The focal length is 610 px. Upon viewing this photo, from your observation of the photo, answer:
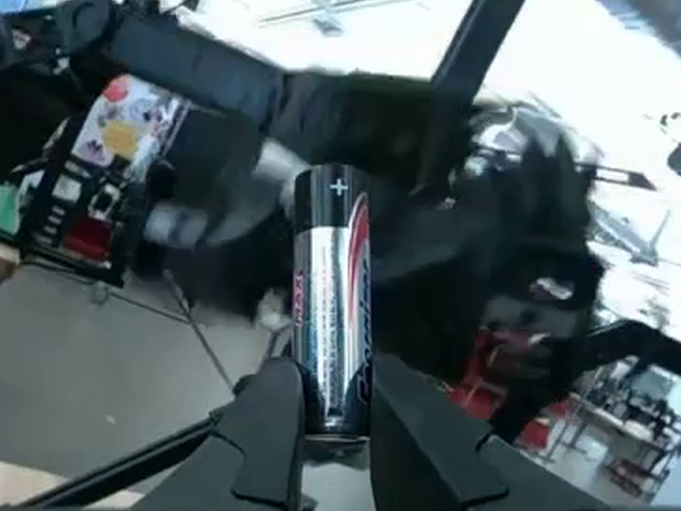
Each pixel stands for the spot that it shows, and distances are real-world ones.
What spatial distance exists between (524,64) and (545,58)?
116mm

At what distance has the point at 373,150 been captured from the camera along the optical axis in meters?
0.266

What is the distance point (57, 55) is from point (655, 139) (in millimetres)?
4086

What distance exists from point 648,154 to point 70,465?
3.650 metres

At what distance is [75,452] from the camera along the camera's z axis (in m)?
2.256

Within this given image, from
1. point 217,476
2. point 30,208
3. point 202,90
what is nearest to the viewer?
point 217,476

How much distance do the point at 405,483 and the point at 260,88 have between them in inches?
11.51

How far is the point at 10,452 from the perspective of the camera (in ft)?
6.689

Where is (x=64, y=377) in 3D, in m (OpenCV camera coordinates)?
(-1.332, 0.585, 2.787)

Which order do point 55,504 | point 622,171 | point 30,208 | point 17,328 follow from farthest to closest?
point 622,171 > point 17,328 > point 30,208 > point 55,504

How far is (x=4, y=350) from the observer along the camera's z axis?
270.4 cm

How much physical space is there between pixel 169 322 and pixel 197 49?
170.33 inches

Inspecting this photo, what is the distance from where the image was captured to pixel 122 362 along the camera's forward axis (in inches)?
130.76

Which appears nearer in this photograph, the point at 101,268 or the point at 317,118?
the point at 317,118

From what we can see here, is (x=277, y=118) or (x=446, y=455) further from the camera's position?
(x=277, y=118)

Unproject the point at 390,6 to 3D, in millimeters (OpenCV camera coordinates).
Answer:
(315, -1638, 4103)

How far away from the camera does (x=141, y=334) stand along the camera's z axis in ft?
12.857

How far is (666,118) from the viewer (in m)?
3.790

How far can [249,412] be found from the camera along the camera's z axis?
0.079 meters

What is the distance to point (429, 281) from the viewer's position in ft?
0.723

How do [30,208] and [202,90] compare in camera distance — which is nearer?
[202,90]

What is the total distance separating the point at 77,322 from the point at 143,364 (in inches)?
18.88

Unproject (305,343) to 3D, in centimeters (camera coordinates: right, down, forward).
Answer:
(-0.6, 1.5, 10.0)
